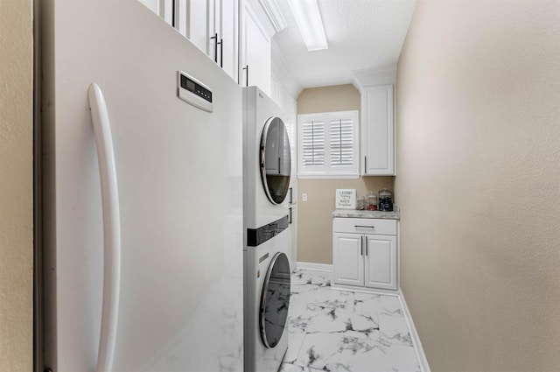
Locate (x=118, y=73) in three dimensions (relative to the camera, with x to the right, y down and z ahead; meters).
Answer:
(-0.32, -0.22, 0.55)

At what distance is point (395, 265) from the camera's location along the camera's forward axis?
3057 mm

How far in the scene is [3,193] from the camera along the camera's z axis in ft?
1.29

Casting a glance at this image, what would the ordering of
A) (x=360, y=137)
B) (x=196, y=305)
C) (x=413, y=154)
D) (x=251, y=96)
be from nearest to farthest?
1. (x=196, y=305)
2. (x=251, y=96)
3. (x=413, y=154)
4. (x=360, y=137)

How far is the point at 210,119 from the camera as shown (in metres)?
0.88

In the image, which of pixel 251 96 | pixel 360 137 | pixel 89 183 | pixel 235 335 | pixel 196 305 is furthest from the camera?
pixel 360 137

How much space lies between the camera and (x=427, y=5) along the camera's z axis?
171 cm

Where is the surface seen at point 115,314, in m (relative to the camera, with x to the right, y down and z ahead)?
(-0.30, 0.23, 0.49)

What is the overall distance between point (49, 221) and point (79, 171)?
9 cm

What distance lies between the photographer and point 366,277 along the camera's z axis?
3145mm

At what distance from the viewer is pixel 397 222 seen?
3053 mm

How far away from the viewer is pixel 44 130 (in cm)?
45

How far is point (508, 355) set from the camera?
762 millimetres

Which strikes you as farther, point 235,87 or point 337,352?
point 337,352

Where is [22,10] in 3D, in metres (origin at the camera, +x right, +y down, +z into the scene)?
(-0.39, -0.27, 0.42)

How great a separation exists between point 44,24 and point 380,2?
230 cm

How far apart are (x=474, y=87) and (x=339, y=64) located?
7.98 ft

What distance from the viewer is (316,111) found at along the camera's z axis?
3941 millimetres

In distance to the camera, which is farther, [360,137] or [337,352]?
[360,137]

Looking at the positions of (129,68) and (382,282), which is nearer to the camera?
(129,68)

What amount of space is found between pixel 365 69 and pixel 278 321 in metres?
2.97

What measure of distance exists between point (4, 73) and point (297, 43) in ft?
8.80

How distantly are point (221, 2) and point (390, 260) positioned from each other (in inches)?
114
